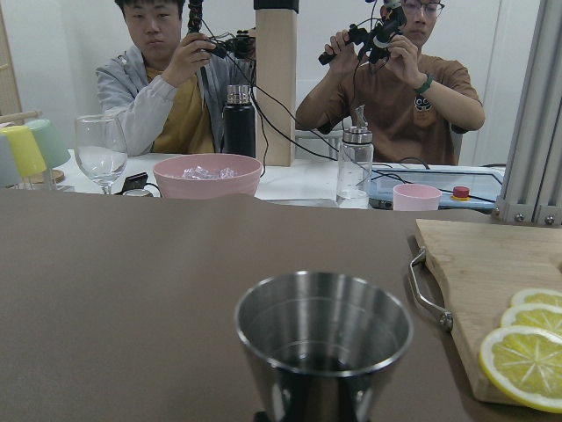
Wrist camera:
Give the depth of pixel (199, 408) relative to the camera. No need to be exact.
9 in from the camera.

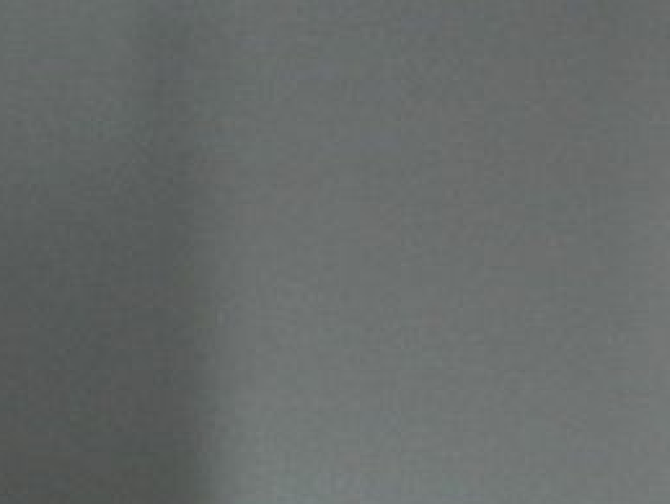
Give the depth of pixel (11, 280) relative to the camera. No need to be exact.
14 in from the camera.

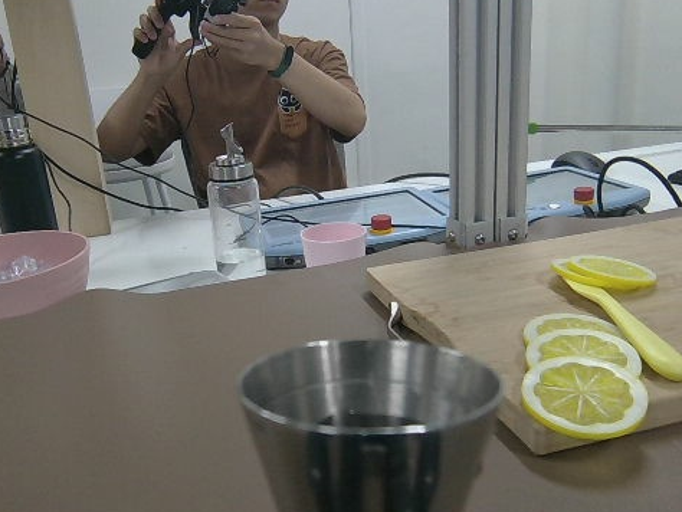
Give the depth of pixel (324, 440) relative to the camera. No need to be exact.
5 in from the camera.

